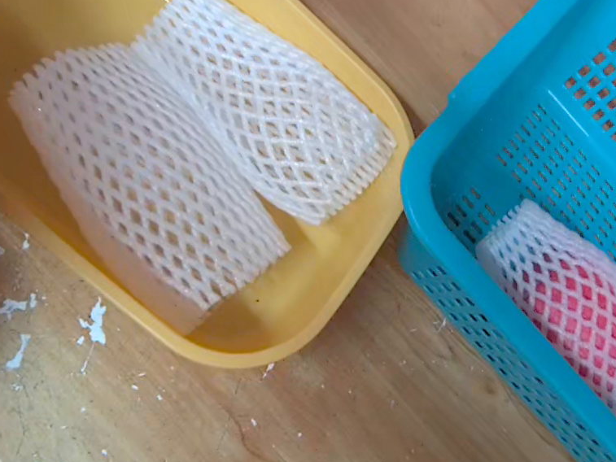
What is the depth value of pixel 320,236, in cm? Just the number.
32.0
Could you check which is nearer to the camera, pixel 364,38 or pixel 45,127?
pixel 45,127
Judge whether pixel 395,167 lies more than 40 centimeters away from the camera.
No.
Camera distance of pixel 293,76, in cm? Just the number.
28.3
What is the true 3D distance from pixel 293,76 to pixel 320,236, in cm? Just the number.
8.7
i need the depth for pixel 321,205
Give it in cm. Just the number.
28.1
